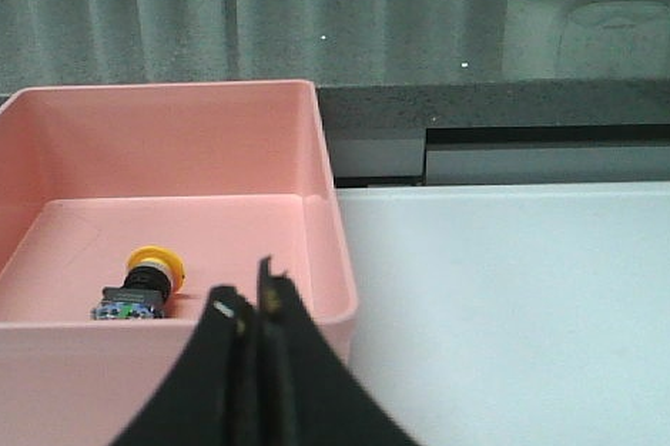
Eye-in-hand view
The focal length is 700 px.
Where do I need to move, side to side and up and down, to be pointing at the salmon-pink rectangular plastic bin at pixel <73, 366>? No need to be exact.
Left: 73 mm and down: 117 mm.
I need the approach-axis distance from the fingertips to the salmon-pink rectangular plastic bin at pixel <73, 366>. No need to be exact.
142 mm.
